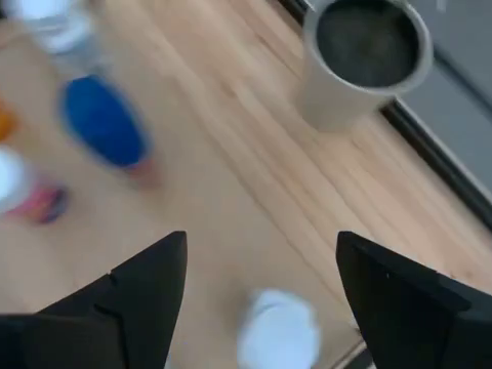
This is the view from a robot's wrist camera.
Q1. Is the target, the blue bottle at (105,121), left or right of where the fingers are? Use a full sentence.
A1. To line up with the blue bottle at (105,121), the gripper must shift left.

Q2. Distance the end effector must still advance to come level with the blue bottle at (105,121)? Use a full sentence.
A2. For the fingertips to be even with the blue bottle at (105,121), the arm must advance 108 millimeters.

